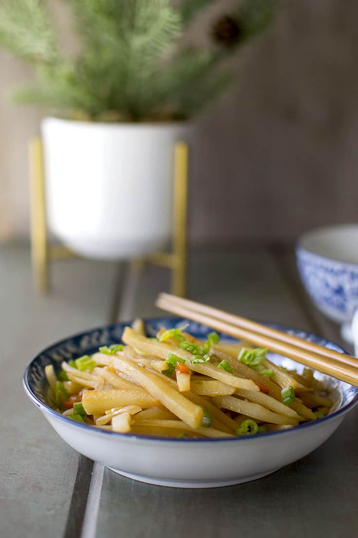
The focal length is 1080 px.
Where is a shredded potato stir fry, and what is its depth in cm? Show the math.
Location: (185, 387)
Edge pixels: (47, 378), (331, 402)
Size in pixels = sqrt((331 - 47)**2 + (402 - 378)**2) = 285 px
Actual size ~ 15.7 cm
Depth = focal length * actual size / size in pixels = 1080 * 15.7 / 285 = 59.5 cm
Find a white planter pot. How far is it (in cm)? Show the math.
Location: (110, 184)
Edge pixels: (98, 123), (124, 257)
Size in pixels = sqrt((124 - 98)**2 + (257 - 123)**2) = 136 px
Actual size ~ 10.8 cm
Depth = focal length * actual size / size in pixels = 1080 * 10.8 / 136 = 85.8 cm
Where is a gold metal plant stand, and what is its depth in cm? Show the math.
Location: (63, 252)
Edge pixels: (31, 220), (186, 228)
Size in pixels = sqrt((186 - 31)**2 + (228 - 220)**2) = 155 px
Actual size ~ 12.8 cm
Depth = focal length * actual size / size in pixels = 1080 * 12.8 / 155 = 89.2 cm
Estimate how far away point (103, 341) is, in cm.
68.2
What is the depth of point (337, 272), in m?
0.737
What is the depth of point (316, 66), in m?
1.023
